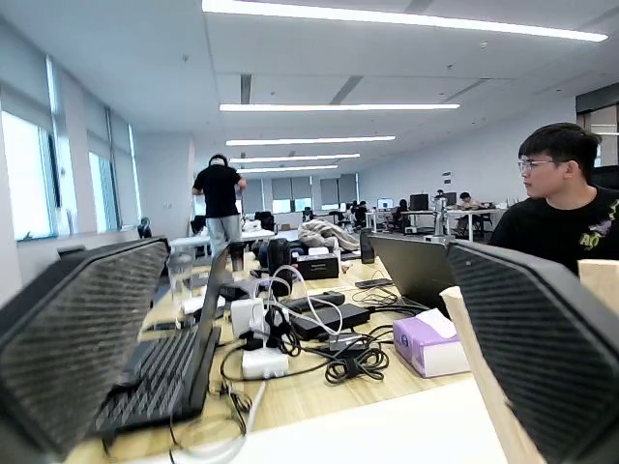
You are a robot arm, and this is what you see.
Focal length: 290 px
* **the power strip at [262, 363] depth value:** 57.3 centimeters.
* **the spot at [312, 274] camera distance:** 135.3 centimeters.
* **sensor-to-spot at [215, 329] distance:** 79.8 centimeters.
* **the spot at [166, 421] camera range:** 45.6 centimeters.
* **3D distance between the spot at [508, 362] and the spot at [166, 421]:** 53.7 centimeters.
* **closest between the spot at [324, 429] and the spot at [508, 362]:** The spot at [508, 362].
